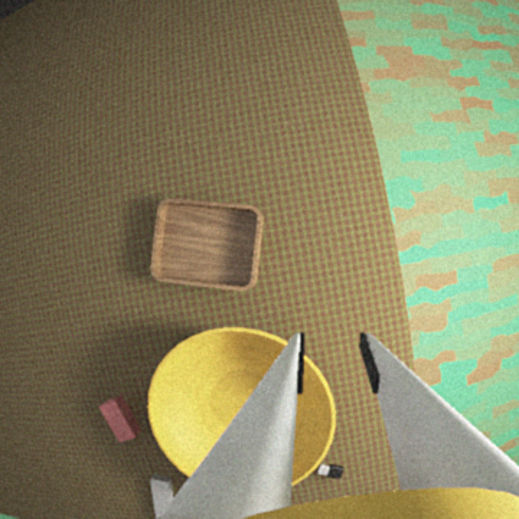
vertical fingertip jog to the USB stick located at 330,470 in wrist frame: down: 0.253 m
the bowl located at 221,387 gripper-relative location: left: 0.109 m / down: 0.145 m / forward: 0.187 m
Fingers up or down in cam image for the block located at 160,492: down
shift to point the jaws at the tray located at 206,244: left: 0.122 m / up: 0.010 m
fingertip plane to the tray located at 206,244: 0.220 m
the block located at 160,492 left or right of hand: left
